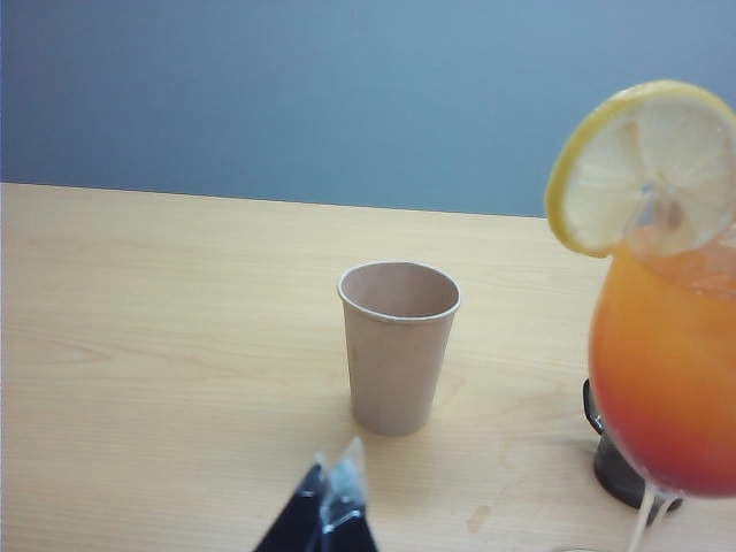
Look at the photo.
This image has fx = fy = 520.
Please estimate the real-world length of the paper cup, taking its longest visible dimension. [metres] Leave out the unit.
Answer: 0.109
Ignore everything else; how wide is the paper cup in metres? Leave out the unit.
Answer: 0.058
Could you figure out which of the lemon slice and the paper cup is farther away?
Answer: paper cup
